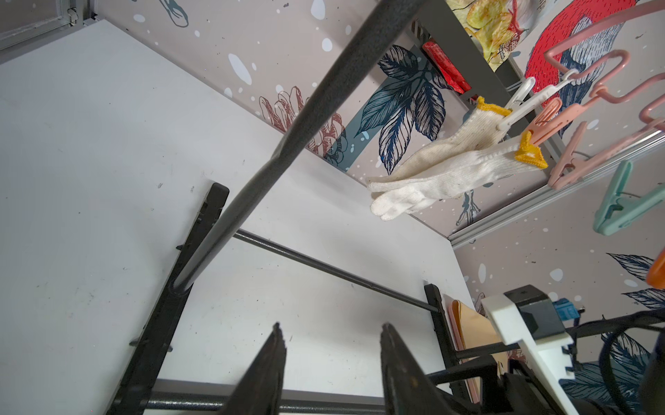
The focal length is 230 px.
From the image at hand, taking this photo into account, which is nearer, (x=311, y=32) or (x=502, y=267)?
(x=311, y=32)

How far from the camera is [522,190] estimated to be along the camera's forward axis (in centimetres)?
82.0

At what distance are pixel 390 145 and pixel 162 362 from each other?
2.121 feet

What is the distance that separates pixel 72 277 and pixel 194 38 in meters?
0.458

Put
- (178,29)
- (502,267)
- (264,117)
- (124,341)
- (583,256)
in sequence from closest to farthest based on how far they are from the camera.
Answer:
(124,341)
(178,29)
(264,117)
(583,256)
(502,267)

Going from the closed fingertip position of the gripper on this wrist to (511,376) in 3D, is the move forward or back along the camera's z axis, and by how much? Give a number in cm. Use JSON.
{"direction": "forward", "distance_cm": 12.6}

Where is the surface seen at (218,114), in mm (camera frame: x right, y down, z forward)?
(-228, -167, 472)

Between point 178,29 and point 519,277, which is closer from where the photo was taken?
point 178,29

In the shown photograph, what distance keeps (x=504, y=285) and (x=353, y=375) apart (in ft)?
2.253

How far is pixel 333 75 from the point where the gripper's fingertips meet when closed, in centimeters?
10.2

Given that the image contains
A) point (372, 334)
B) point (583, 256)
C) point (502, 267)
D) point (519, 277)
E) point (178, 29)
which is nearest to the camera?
point (372, 334)

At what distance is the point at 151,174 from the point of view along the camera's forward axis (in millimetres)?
328

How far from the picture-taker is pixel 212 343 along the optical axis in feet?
0.901

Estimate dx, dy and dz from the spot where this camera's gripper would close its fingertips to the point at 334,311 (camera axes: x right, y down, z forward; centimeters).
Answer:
(0.5, 12.7, 31.1)

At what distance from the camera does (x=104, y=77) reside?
35.8 cm

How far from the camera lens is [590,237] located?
0.661m

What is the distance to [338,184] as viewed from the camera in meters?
0.621

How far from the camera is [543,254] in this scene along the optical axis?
73.0 cm

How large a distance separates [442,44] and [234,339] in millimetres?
481

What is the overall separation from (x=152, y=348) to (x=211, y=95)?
0.435 metres

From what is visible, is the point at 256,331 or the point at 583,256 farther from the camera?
the point at 583,256

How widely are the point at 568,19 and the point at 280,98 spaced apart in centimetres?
62.5

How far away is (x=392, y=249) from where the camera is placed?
63.1cm

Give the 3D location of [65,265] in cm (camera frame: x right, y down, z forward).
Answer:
(-26.3, 5.9, 23.1)

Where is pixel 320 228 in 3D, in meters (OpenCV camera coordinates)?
(-0.022, 0.051, 0.492)

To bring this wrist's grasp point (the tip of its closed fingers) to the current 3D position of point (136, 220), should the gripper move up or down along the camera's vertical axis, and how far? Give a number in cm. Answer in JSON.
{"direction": "up", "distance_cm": 3.0}

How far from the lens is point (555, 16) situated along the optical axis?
0.471 meters
